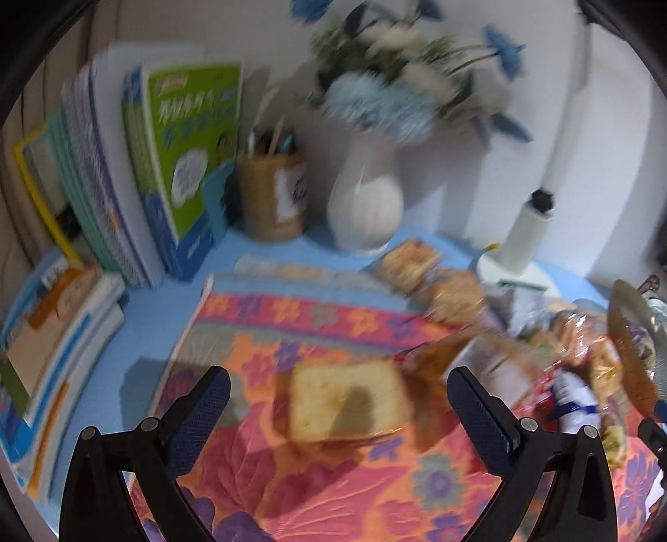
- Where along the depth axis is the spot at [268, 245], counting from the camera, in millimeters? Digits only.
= 340
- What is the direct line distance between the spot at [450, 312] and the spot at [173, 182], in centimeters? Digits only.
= 30.3
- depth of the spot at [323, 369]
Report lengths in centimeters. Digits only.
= 17.6
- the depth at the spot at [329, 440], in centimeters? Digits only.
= 14.2
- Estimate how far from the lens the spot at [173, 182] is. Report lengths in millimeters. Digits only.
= 205
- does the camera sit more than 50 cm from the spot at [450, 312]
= Nope
